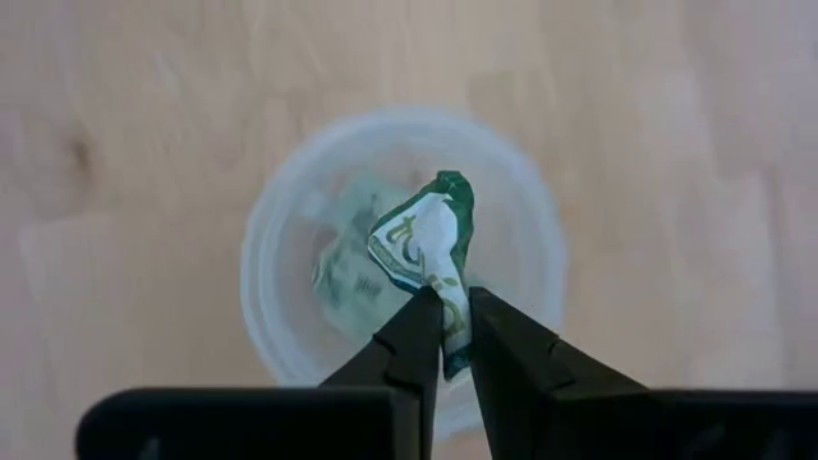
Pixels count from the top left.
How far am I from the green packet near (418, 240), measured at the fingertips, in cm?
About 1.9 centimetres
